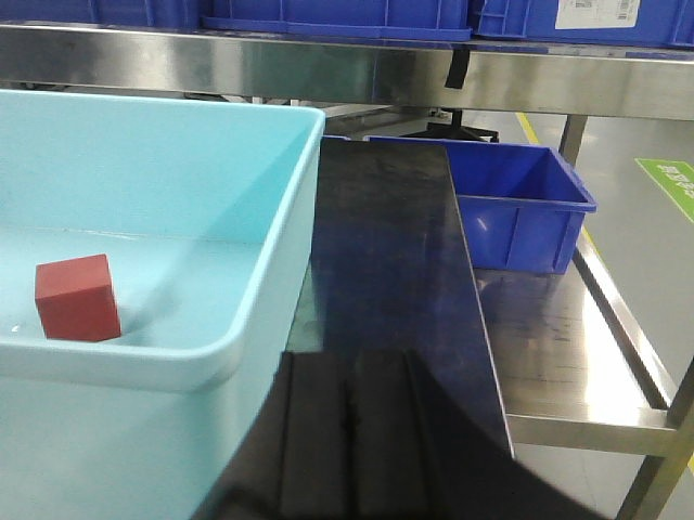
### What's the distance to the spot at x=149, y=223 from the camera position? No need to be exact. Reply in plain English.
Seen from the camera, the spot at x=149, y=223 lies at a depth of 0.39m.

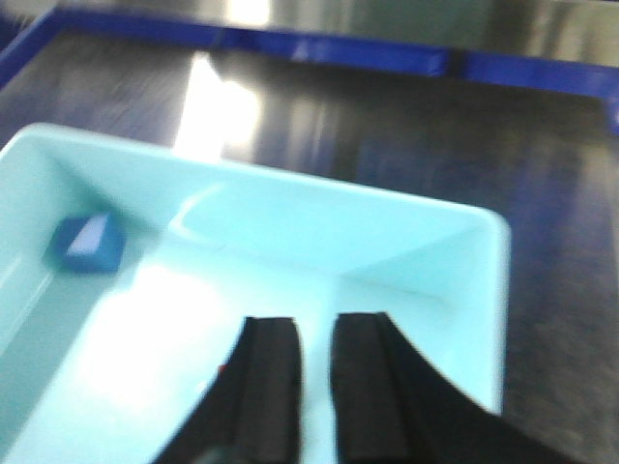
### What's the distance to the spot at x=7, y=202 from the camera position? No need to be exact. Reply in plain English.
Seen from the camera, the spot at x=7, y=202 lies at a depth of 0.33m.

